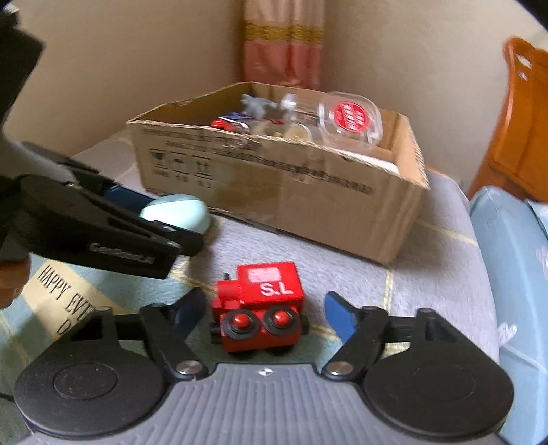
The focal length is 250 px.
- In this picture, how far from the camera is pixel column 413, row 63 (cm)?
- about 65.8 centimetres
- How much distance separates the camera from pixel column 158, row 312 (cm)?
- about 8.7 centimetres
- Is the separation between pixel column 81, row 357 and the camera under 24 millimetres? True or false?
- false
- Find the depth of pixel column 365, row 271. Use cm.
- about 18.2 centimetres
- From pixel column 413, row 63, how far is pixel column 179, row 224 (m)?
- about 0.988 metres
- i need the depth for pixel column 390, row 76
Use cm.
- about 73.0 centimetres
